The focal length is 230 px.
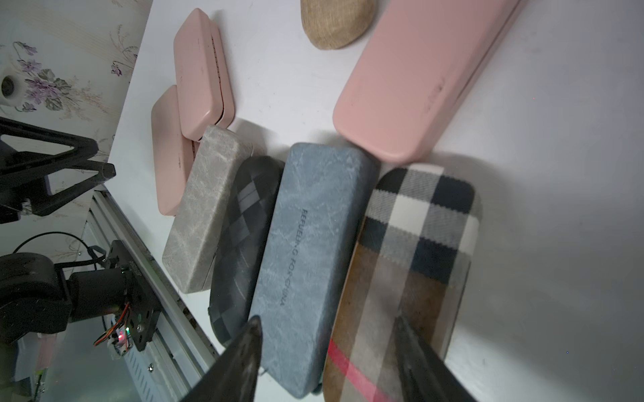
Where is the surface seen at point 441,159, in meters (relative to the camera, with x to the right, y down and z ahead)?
(0.078, -0.025, 0.148)

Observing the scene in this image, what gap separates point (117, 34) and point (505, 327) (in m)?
0.768

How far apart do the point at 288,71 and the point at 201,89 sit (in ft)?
0.370

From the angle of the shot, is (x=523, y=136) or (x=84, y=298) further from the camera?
(x=84, y=298)

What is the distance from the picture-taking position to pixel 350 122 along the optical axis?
0.155 meters

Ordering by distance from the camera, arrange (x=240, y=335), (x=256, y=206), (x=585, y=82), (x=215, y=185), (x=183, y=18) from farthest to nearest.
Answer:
(x=183, y=18) > (x=215, y=185) > (x=256, y=206) > (x=585, y=82) > (x=240, y=335)

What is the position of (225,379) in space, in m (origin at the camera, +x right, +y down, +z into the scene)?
(-0.027, 0.047, 0.064)

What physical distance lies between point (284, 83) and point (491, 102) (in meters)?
0.178

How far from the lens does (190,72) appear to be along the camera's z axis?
0.919 ft

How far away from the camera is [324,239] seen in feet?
0.485

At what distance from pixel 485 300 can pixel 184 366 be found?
0.314 meters

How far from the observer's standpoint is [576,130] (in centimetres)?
11.7

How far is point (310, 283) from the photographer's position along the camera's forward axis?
0.150m

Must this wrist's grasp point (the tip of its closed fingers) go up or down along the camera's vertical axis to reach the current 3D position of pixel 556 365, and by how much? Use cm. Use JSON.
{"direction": "down", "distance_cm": 2.6}

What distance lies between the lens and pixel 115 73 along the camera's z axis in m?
0.505

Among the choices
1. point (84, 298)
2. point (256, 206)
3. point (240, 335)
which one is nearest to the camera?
point (240, 335)

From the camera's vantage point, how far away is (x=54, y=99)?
1.488 ft

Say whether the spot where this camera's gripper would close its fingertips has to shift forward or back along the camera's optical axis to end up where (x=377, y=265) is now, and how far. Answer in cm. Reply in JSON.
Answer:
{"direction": "forward", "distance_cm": 3.2}

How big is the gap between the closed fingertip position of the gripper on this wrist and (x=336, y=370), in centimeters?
5.8

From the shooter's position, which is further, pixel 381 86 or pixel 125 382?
pixel 125 382

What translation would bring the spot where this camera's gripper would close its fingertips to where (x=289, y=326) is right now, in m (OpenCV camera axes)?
(-0.023, 0.030, 0.060)

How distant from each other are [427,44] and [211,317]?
0.249 meters

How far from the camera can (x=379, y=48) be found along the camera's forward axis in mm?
149

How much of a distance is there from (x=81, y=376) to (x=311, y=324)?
1.873ft

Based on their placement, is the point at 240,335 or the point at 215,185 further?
the point at 215,185

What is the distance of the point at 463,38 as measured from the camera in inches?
4.93

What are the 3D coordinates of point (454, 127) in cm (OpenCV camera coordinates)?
(8.6, -4.3, 14.6)
